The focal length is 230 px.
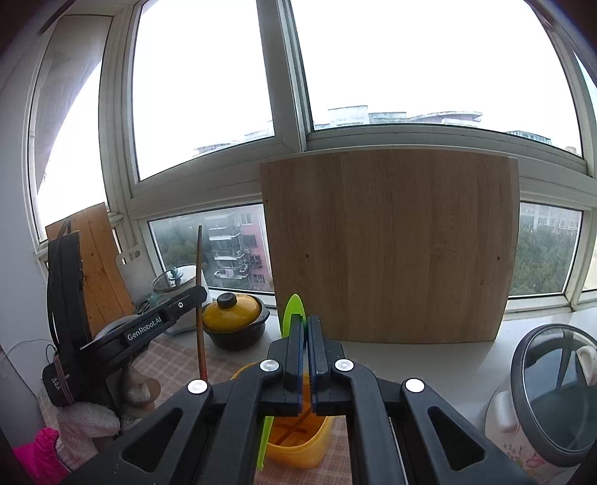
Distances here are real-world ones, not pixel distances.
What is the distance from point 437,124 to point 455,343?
0.501 meters

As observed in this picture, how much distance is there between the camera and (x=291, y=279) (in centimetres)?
51.1

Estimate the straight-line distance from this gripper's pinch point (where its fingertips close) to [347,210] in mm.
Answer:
334

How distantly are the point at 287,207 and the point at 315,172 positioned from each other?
94mm

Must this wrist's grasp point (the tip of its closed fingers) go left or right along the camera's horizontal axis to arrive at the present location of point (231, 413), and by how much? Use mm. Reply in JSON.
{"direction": "left", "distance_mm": 21}

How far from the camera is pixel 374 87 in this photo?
39.1cm

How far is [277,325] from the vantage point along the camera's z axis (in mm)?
594

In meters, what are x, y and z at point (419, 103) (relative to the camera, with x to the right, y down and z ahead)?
(0.265, -0.349, 0.375)

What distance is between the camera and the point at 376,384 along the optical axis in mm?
67

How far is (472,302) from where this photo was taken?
15.07 inches

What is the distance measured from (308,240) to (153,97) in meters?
0.760

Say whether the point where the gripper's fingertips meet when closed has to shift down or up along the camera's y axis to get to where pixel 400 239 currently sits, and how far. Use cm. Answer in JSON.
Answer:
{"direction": "up", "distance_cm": 7.4}

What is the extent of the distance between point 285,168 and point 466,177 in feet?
1.183

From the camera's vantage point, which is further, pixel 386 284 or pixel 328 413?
pixel 386 284

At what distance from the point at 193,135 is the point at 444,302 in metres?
0.775

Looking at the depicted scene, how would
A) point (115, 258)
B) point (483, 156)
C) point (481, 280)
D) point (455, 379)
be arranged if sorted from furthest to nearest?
point (115, 258)
point (481, 280)
point (455, 379)
point (483, 156)

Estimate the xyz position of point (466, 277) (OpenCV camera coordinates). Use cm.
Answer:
(33.5, 3.6, 37.6)

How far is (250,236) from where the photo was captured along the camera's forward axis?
0.658 metres

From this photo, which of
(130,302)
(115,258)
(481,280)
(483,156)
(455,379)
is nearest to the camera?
(483,156)

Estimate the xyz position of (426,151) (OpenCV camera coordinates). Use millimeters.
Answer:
(228, -196, 339)

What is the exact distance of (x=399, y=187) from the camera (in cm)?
37.8

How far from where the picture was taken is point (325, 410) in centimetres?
6.7

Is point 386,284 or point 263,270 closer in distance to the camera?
point 386,284

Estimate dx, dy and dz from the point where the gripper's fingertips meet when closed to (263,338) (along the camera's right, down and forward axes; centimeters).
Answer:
(-9.5, 16.4, 42.4)

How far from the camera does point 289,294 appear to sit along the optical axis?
0.527m

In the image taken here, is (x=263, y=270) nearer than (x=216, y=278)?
Yes

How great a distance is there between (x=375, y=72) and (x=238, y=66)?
349mm
